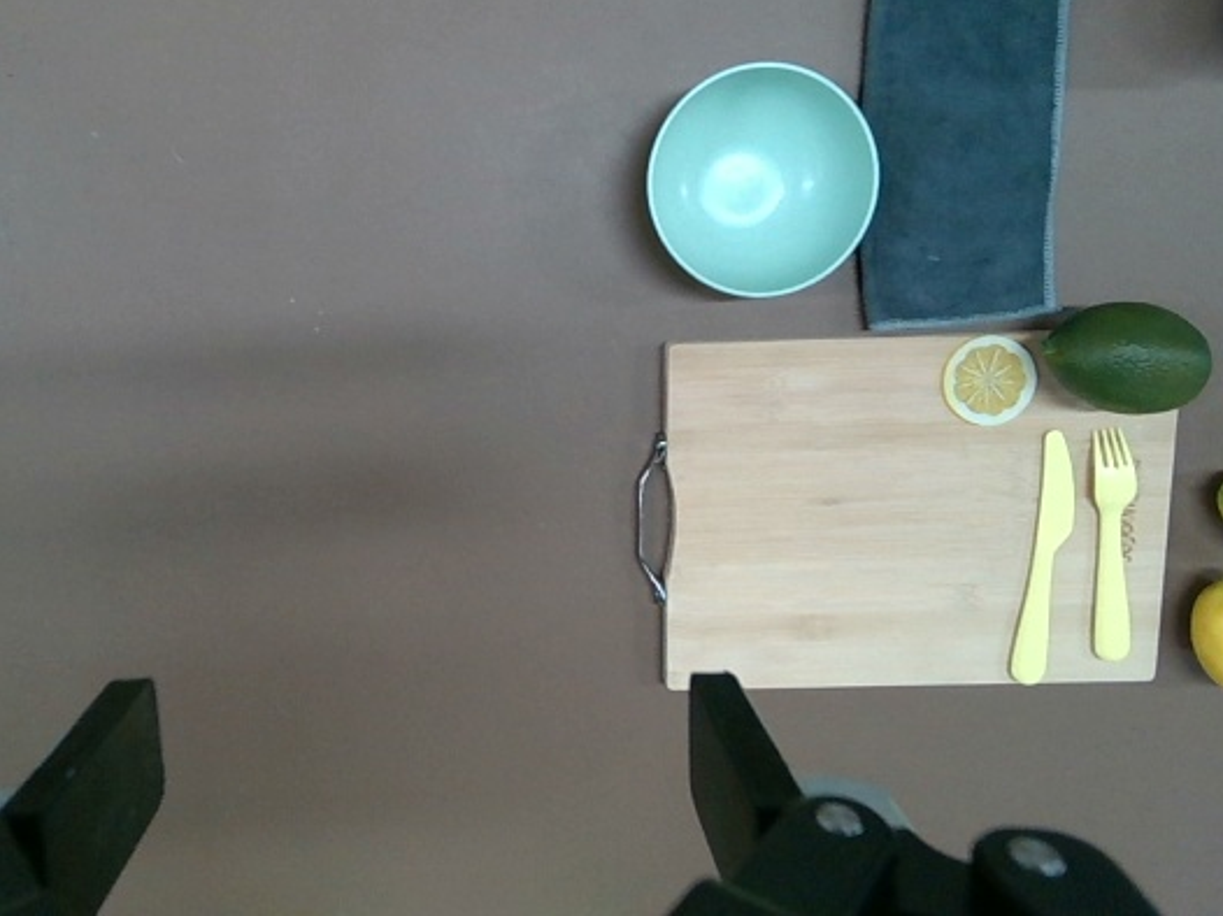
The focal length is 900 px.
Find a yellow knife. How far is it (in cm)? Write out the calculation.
Pixel: (1056, 487)
Opposite edges: (1028, 683), (1065, 442)
Span in the image = sqrt((1065 - 1028)**2 + (683 - 442)**2) = 244 px
Physical span ~ 16.5 cm
Distance from the camera = focal length * physical span / span in the image = 900 * 16.5 / 244 = 60.9 cm
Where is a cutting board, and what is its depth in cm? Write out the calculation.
Pixel: (849, 545)
Opposite edges: (675, 511), (1168, 511)
Span in the image = 1168 - 675 = 493 px
Physical span ~ 32.4 cm
Distance from the camera = focal length * physical span / span in the image = 900 * 32.4 / 493 = 59.1 cm
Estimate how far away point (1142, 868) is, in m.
0.623
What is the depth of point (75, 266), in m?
0.583
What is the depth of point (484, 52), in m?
0.560
